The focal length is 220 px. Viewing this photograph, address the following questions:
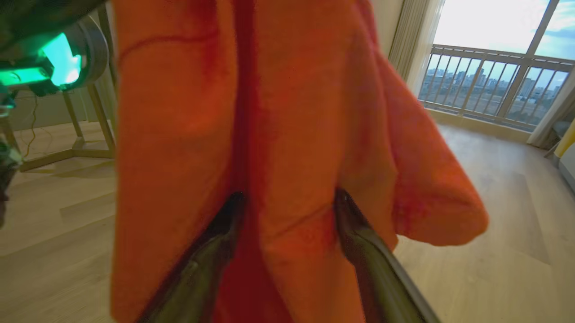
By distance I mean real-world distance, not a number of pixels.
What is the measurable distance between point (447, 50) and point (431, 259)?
11.408 ft

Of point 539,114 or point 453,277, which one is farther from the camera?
point 539,114

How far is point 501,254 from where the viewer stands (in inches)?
37.62

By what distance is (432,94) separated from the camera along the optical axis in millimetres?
3407

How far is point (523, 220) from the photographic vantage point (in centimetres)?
122.0

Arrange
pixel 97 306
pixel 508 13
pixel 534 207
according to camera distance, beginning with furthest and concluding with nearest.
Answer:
pixel 508 13 > pixel 534 207 > pixel 97 306

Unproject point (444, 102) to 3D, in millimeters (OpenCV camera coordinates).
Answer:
(2387, -908, 3337)

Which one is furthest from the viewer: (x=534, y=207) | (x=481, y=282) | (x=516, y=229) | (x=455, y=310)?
(x=534, y=207)

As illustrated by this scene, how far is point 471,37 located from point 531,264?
3.271 m

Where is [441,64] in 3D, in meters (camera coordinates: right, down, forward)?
(2.277, -1.437, 3.243)

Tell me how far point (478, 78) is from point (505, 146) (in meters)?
1.031

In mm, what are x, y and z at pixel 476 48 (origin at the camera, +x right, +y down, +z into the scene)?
(2573, -1548, 2937)

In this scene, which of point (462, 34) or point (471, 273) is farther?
point (462, 34)

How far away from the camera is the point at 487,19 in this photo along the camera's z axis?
2.779 m

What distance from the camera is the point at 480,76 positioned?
301.4 cm

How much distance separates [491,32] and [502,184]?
7.976 ft

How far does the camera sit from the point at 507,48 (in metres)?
2.749

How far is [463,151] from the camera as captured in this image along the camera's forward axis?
83.95 inches

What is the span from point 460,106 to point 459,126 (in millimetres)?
312

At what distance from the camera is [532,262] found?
92.7 centimetres

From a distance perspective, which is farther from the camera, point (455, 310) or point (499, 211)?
point (499, 211)

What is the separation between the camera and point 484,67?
2954 millimetres

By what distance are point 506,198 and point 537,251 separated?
0.544 meters
